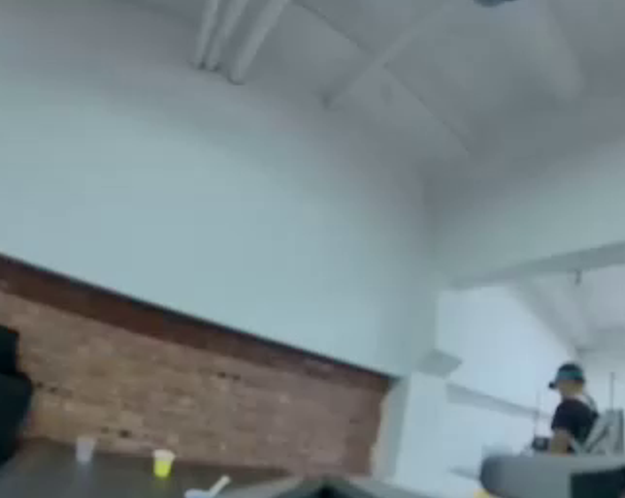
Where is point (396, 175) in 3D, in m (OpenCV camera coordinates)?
(0.610, -0.558, 2.175)

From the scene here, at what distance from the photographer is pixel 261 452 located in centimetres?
116.8

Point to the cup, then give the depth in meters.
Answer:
[164,466], 0.797 meters

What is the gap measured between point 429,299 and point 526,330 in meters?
2.154

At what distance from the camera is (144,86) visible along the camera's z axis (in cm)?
135.1

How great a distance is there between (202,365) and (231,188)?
84.0cm

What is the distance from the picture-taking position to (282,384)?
4.443 feet

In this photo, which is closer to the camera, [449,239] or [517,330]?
[449,239]

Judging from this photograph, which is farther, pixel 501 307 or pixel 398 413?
pixel 501 307

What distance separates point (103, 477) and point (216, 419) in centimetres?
56.4

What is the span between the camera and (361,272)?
1.692m

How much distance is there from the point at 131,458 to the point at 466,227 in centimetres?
229.0

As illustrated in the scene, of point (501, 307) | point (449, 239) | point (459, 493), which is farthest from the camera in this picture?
point (501, 307)

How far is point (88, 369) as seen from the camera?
0.951 meters

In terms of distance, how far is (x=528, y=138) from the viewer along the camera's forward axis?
5.886 ft

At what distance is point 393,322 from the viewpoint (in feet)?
5.619

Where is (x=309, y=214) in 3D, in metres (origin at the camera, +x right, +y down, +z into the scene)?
(-0.016, -0.189, 1.620)

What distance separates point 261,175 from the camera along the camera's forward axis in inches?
60.40
